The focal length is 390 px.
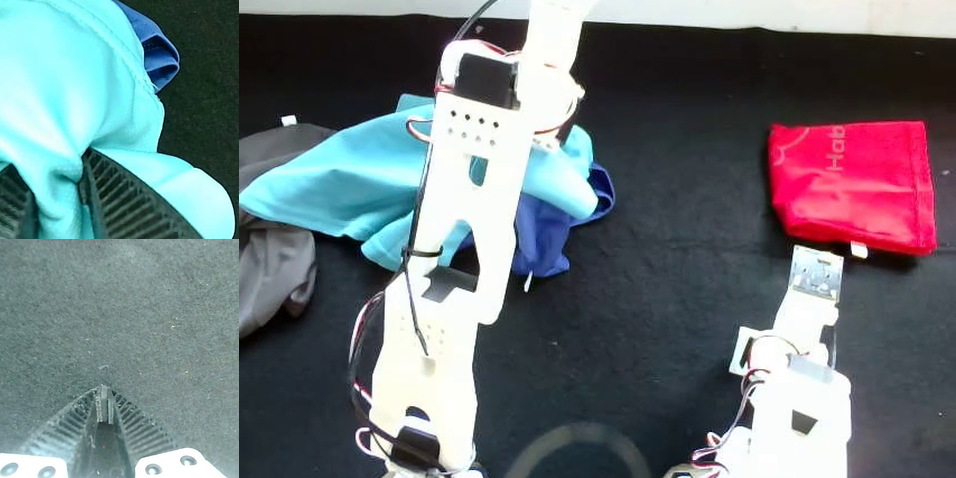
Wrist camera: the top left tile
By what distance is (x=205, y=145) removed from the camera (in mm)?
246

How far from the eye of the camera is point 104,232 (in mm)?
98

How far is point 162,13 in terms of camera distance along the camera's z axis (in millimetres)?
238

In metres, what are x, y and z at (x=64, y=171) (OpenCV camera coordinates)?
(-0.017, 0.016, 0.121)

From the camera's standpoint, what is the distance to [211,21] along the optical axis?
238mm

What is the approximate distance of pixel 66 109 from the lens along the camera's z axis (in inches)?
4.85

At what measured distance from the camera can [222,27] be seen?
239 millimetres

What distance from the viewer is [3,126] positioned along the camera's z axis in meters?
0.114

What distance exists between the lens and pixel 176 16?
0.780ft

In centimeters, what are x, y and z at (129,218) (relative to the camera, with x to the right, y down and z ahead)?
(0.3, 2.5, 10.0)

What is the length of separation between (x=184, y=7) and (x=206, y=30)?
0.019 m

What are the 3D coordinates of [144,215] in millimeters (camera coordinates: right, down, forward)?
(6, 24, 100)

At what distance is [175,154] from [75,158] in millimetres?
135

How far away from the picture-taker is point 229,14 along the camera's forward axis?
238 millimetres

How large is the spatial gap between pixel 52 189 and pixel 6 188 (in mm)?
15

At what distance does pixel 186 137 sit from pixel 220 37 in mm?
64
